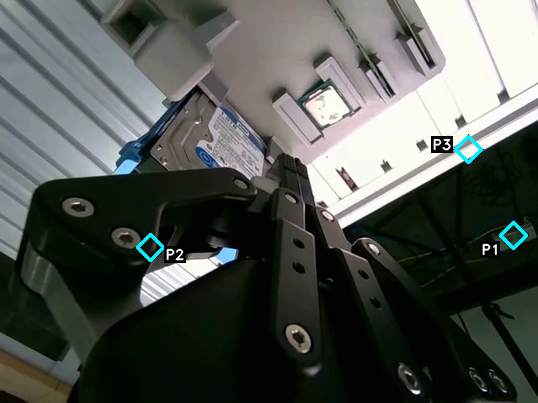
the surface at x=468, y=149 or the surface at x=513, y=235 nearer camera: the surface at x=468, y=149
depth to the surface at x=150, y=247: 74 mm
